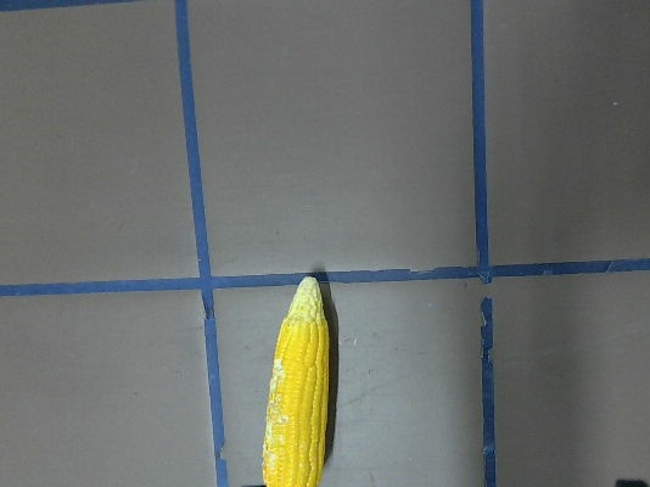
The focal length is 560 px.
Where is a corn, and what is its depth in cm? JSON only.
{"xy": [296, 420], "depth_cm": 45.2}
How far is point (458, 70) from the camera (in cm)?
45.4
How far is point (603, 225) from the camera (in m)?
0.466
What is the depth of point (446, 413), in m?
0.494
